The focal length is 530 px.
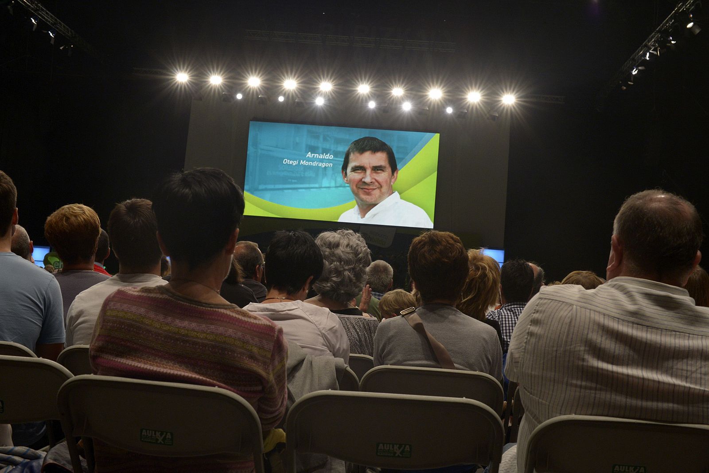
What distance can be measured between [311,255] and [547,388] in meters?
1.04

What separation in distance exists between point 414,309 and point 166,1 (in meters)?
7.15

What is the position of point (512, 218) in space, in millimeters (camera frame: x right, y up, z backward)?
(2794, 317, -9383)

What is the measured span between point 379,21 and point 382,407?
24.1ft

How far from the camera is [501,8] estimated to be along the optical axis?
23.8ft

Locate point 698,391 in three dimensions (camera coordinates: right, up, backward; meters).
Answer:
(0.78, -0.35, -1.21)

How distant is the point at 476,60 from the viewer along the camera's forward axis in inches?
325

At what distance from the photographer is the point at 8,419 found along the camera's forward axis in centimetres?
148

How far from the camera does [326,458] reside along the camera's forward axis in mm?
1505

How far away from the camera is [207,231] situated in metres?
1.19

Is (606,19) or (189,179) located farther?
(606,19)

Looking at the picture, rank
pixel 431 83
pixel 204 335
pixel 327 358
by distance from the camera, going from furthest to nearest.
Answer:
1. pixel 431 83
2. pixel 327 358
3. pixel 204 335

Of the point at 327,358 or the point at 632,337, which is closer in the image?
the point at 632,337

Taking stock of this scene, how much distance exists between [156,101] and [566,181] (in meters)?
7.37

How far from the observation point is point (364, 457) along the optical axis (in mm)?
1286

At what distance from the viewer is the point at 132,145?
9.46 m

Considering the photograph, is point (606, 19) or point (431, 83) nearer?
point (606, 19)

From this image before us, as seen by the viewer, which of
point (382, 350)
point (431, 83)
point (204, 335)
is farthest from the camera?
point (431, 83)

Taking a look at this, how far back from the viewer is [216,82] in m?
8.75

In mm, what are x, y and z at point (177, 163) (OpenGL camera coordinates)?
(-3146, 1291, -9477)

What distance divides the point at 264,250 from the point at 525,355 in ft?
25.2

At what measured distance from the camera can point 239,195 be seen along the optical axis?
4.09ft

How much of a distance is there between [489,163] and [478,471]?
757cm
